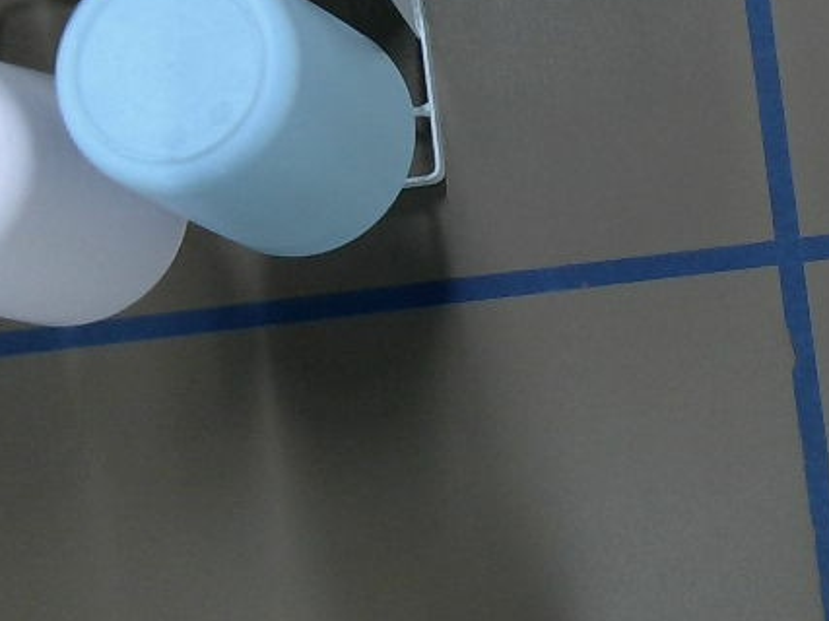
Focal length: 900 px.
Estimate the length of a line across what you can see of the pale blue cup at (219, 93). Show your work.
True size: about 9.6 cm
Opposite edges: (75, 15), (397, 191)
Size in the image = sqrt((397 - 75)^2 + (191 - 15)^2) = 367 px
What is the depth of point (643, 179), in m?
0.356
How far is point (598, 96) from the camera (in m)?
0.357
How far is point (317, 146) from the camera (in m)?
0.216
